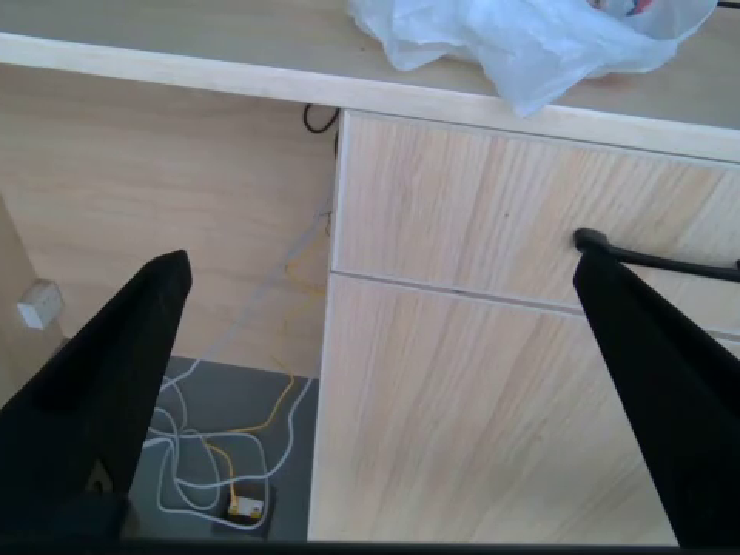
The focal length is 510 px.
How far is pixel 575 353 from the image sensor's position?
40.3 cm

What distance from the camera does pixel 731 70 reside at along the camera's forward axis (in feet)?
1.175

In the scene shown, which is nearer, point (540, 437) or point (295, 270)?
point (540, 437)

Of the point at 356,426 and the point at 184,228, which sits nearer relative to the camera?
the point at 356,426

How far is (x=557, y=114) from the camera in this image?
0.277 m

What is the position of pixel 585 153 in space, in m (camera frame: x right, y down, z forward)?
(0.122, -0.071, 0.293)

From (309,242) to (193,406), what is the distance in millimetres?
519

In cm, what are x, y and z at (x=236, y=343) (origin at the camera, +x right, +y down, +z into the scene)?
(-33.0, 16.2, 123.0)

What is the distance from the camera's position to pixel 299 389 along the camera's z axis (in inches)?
48.40

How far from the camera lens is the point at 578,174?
11.92 inches

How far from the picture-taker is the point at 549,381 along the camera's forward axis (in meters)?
0.431

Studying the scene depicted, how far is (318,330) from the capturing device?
3.790 feet

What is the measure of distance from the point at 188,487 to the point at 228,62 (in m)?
1.018

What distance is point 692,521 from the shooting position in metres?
0.087

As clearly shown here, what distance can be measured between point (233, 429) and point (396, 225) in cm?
96.2

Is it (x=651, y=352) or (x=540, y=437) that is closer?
(x=651, y=352)

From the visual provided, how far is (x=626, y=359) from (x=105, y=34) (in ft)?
1.077
